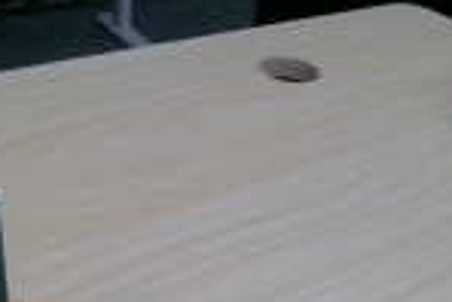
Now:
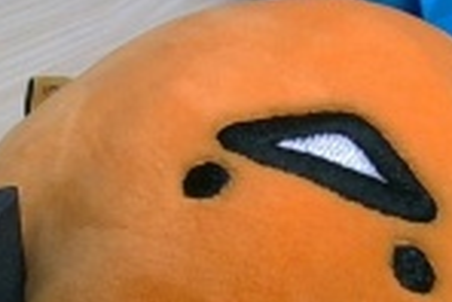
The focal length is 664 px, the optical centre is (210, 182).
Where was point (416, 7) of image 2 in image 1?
out of view
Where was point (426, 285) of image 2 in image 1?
out of view
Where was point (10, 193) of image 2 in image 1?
on the gripper
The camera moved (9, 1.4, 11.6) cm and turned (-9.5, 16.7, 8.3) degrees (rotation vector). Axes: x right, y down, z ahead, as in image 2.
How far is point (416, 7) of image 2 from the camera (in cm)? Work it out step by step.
In image 1: out of view, so can't triangulate
Depth ≈ 27.8 cm
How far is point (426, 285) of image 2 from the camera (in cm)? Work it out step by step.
In image 1: out of view, so can't triangulate
Depth ≈ 8.2 cm
